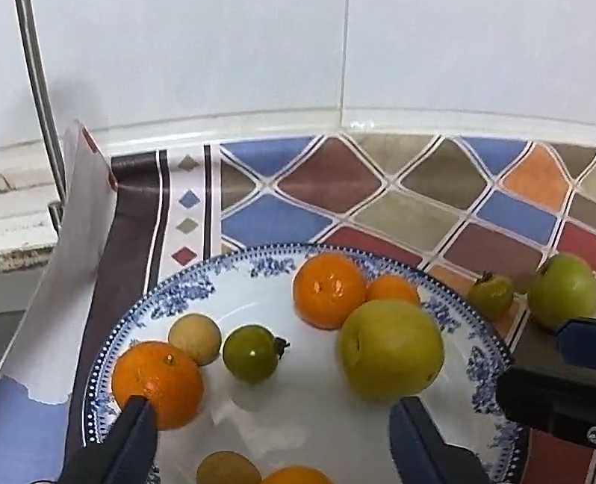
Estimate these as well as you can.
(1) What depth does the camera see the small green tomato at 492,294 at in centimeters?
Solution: 26.1 cm
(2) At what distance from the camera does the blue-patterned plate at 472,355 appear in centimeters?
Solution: 23.5 cm
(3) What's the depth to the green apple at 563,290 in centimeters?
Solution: 24.5 cm
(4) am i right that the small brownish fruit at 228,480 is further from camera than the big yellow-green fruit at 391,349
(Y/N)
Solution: N
